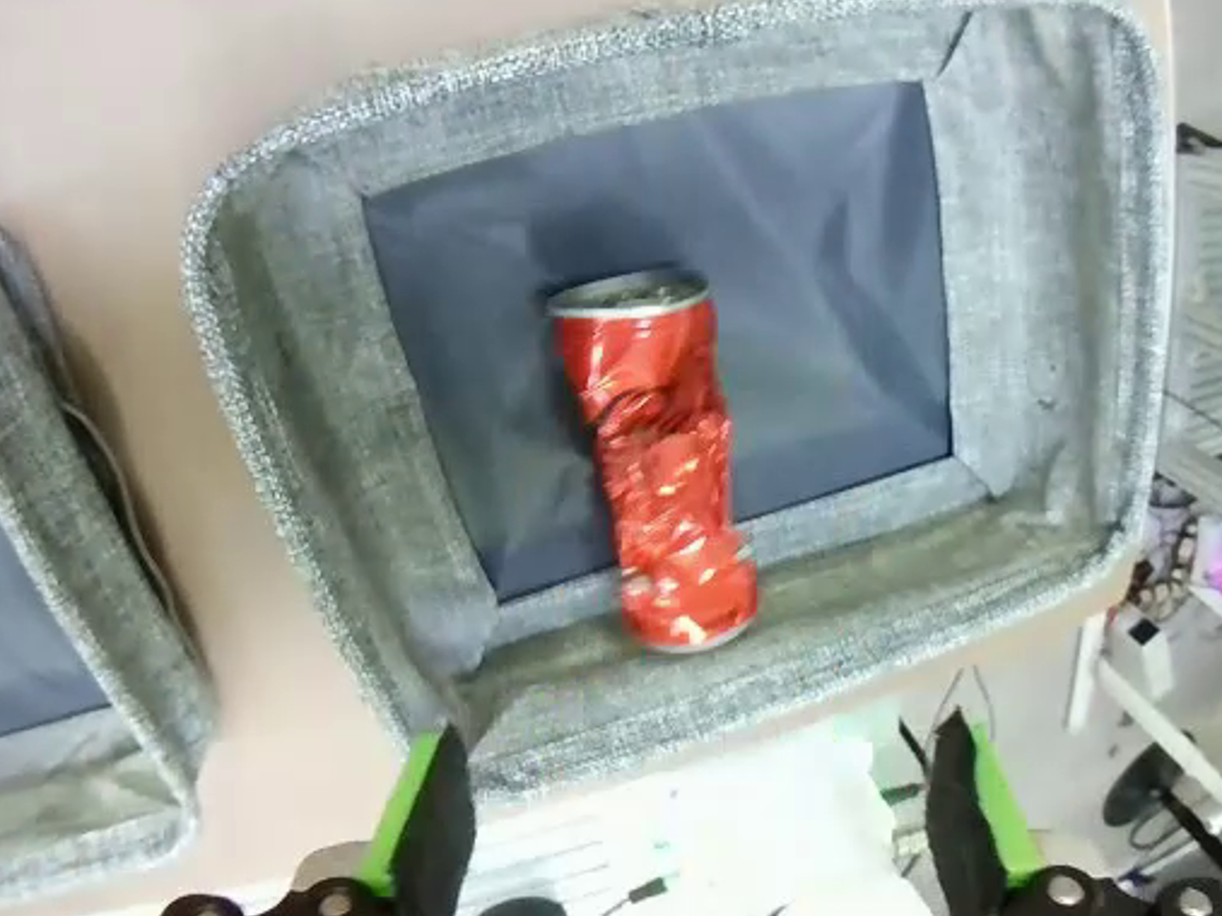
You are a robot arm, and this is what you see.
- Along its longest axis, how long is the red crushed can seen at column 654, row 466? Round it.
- 13 centimeters
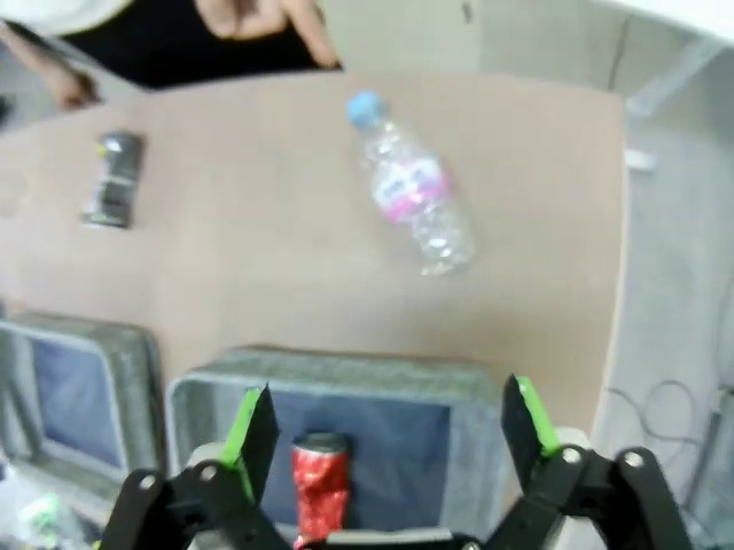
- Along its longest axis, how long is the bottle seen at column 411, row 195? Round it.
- 18 centimeters
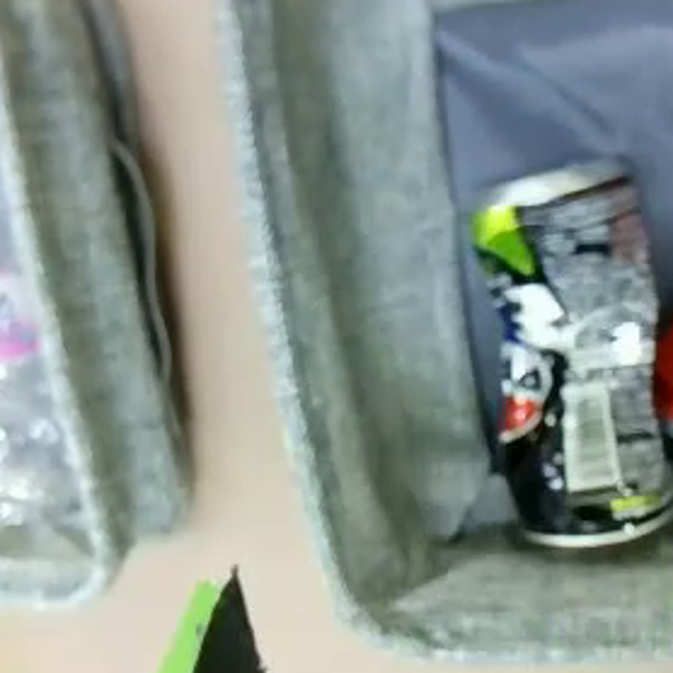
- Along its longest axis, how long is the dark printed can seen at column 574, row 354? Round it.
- 11 centimeters
